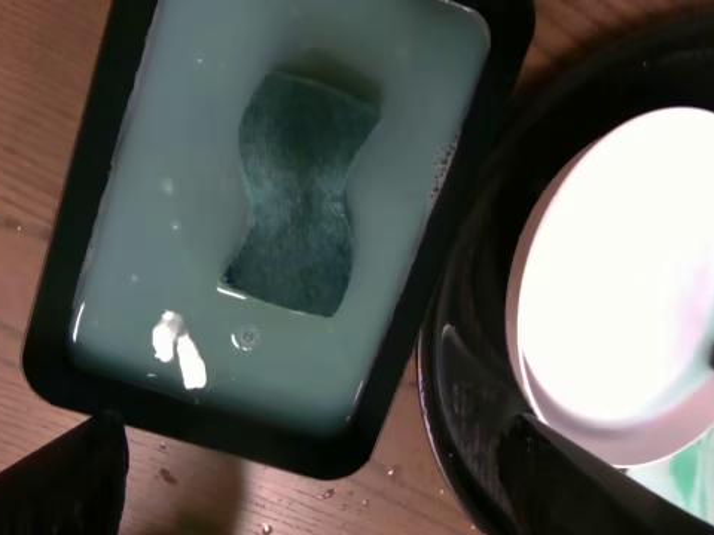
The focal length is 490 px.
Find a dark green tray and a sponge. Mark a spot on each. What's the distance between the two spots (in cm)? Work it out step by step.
Dark green tray: at (73, 283), depth ≈ 26.7 cm
Sponge: at (299, 193), depth ≈ 24.6 cm
Offset across the image ≈ 13.5 cm
Depth offset = 26.7 − 24.6 = 2.1 cm
Total distance = √(offset across the image² + depth offset²) = √(13.5² + 2.1²) = 13.7 cm
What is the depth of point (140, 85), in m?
0.254
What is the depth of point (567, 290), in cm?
28.5
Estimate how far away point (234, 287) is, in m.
0.266
